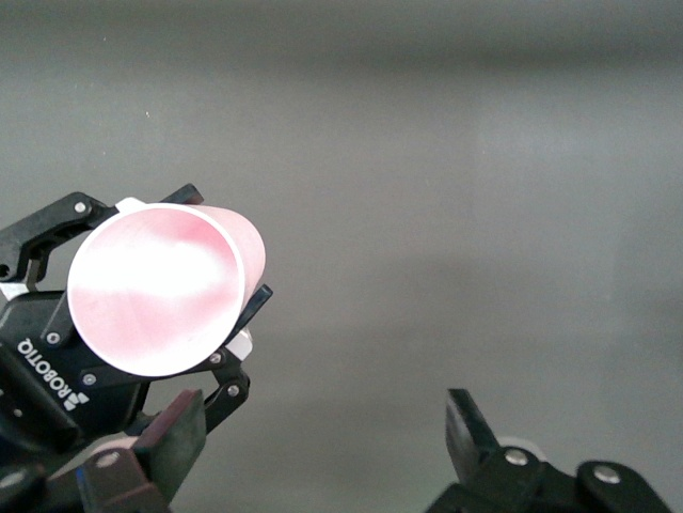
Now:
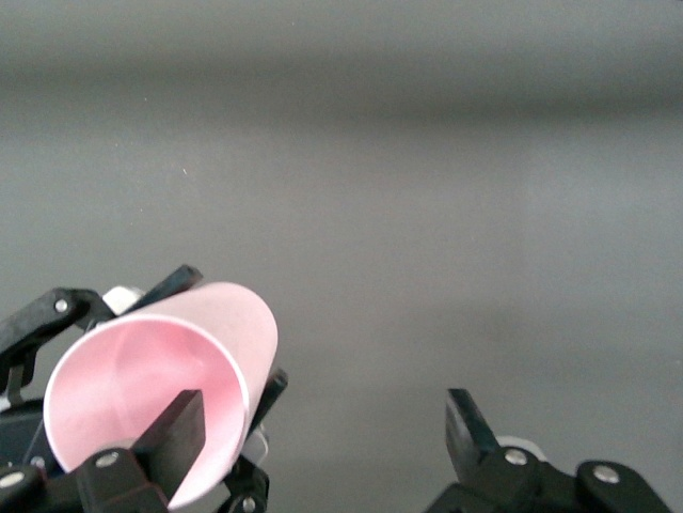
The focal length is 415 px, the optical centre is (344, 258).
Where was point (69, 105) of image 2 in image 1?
[21, 43]
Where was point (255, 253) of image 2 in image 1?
[219, 197]
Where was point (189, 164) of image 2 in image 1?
[151, 107]
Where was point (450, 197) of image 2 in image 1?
[406, 142]
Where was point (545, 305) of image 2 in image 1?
[493, 245]
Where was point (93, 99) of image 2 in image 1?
[47, 38]
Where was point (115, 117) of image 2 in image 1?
[72, 57]
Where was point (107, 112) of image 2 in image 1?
[63, 52]
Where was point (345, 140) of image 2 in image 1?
[305, 85]
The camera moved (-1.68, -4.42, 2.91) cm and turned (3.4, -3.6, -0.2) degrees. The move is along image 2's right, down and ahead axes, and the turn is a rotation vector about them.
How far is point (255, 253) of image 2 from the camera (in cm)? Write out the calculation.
Same point in image 1: (219, 197)
Lens distortion: small
Corrected for the turn = (219, 197) rotated by (-3.4, 3.6, 0.2) degrees = (248, 222)
Shift in y = 222 - 253 = -31 px
Pixels from centre = 222 - 258 = -36 px
Depth = (focal length * move down - pixels from centre * move ahead) / shift = (415 * (-4.42) - (-36) * 2.91) / (-31) = (-1834.3 - (-104.76)) / (-31) = -1729.54 / (-31) = 55.8 cm
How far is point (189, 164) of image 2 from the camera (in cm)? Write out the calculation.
Same point in image 1: (151, 107)
Lens distortion: small
Corrected for the turn = (151, 107) rotated by (-3.4, 3.6, 0.2) degrees = (186, 137)
Shift in y = 137 - 164 = -27 px
Pixels from centre = 137 - 258 = -121 px
Depth = (focal length * move down - pixels from centre * move ahead) / shift = (415 * (-4.42) - (-121) * 2.91) / (-27) = (-1834.3 - (-352.11)) / (-27) = -1482.19 / (-27) = 54.9 cm
